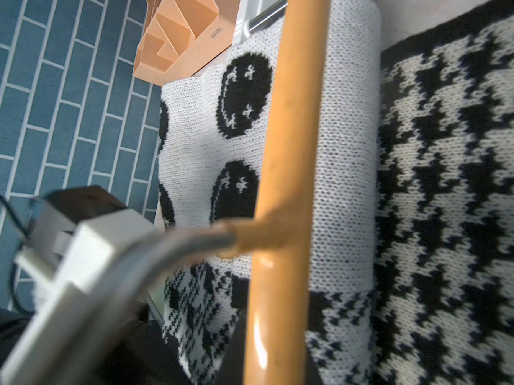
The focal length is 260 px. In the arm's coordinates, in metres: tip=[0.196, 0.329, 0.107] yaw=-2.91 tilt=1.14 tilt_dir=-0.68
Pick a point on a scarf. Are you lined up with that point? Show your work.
Scarf: pixel (485, 172)
Where the gripper would land if lowered straight down: (388, 300)
Gap right in the image: about 0.056 m
Gap up in the image: about 0.058 m
Image right, in the arm's axes = (cos(yaw), sin(yaw)) = (cos(-2.91), sin(-2.91)) = (-0.973, -0.230)
Image up, in the arm's axes = (-sin(yaw), cos(yaw)) = (0.230, -0.973)
Move = gap right * image right + gap up * image up = 0.056 * (-0.973, -0.230) + 0.058 * (0.230, -0.973) = (-0.041, -0.069) m
Target = tip + move = (0.196, 0.329) + (-0.041, -0.069) = (0.155, 0.260) m
Length of the move = sqrt((-0.041)^2 + (-0.069)^2) = 0.080 m
Lined up (within 0.02 m)? 0.080 >= 0.02, so no
